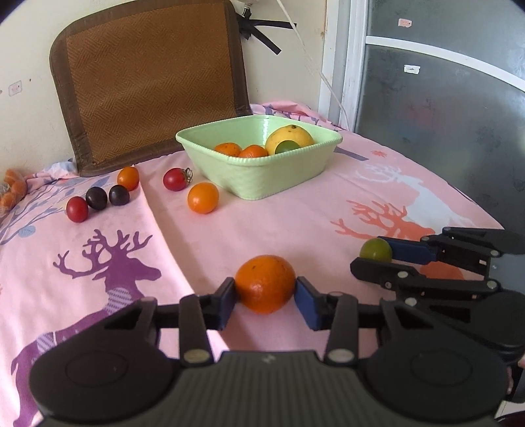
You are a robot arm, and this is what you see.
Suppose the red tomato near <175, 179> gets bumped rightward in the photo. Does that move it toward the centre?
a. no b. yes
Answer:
b
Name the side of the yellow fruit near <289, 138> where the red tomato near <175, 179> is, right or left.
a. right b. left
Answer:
b
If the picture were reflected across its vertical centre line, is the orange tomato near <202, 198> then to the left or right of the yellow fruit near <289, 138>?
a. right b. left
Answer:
a
